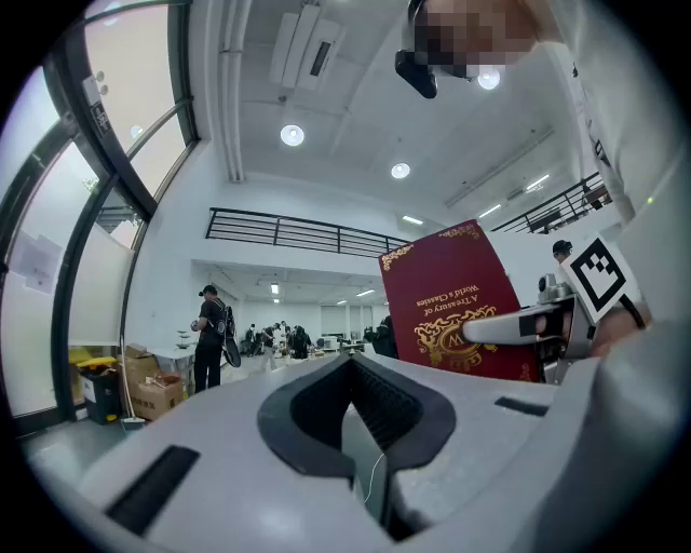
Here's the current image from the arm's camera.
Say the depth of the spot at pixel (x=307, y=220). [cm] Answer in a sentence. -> Measured from the camera, the spot at pixel (x=307, y=220) is 396.6 centimeters away.
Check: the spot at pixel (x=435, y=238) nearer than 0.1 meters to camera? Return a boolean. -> false
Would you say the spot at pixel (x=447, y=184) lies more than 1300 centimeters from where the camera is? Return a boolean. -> false
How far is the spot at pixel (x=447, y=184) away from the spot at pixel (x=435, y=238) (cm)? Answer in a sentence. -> The distance separating the spot at pixel (x=447, y=184) and the spot at pixel (x=435, y=238) is roughly 733.9 centimeters.
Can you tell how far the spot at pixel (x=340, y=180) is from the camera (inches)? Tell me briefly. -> The depth of the spot at pixel (x=340, y=180) is 190.4 inches.
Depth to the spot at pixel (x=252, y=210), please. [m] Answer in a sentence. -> In camera coordinates, the spot at pixel (x=252, y=210) has a depth of 3.602 meters.
